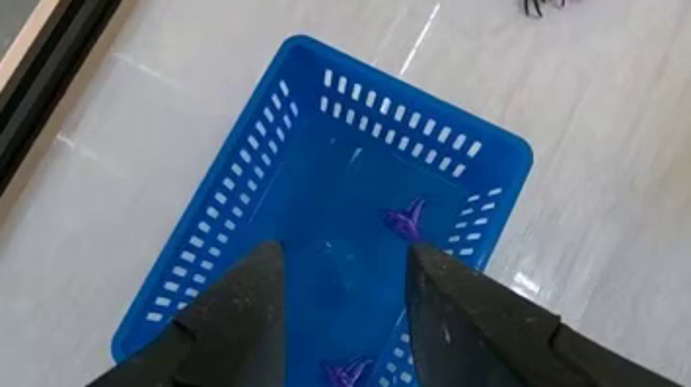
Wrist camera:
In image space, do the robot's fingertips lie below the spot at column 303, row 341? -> no
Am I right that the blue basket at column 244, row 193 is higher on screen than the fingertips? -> yes
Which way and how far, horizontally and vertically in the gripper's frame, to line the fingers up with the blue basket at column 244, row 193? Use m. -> left 0.032 meters and down 0.059 meters
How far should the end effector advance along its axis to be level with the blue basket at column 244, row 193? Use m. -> 0.173 meters
